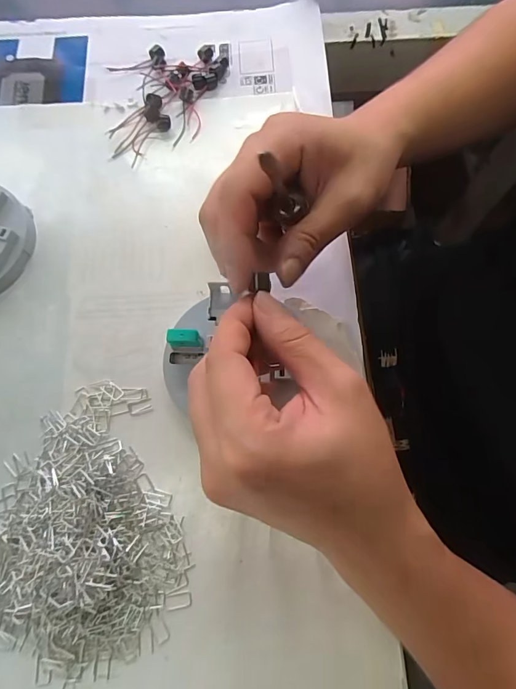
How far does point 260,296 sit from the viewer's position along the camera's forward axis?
20.1 cm

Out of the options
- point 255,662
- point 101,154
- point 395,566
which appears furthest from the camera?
point 101,154

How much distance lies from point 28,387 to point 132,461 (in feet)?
0.31

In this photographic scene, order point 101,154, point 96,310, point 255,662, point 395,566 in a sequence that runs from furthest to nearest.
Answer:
point 101,154, point 96,310, point 255,662, point 395,566

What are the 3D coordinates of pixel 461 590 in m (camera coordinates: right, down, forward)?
(0.093, 0.110, 0.184)

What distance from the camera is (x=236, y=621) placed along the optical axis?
261 mm

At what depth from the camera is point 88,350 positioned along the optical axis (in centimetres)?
30.7

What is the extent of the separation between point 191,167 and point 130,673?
0.35 m

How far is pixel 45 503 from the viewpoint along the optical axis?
0.27m

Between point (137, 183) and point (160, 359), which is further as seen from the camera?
point (137, 183)

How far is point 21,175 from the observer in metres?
0.34

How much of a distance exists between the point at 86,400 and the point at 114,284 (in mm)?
90

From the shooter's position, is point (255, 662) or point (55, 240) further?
point (55, 240)

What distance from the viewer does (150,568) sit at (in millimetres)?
266

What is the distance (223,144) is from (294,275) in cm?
19.9

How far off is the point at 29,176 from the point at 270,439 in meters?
0.32

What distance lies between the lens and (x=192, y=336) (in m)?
0.27

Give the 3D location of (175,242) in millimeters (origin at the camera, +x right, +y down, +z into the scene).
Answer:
(-65, -84, 326)

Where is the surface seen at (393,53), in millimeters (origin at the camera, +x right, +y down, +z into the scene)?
(136, -291, 385)

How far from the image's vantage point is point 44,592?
0.801 ft

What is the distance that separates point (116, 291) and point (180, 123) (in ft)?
0.53

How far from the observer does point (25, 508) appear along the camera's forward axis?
275 millimetres
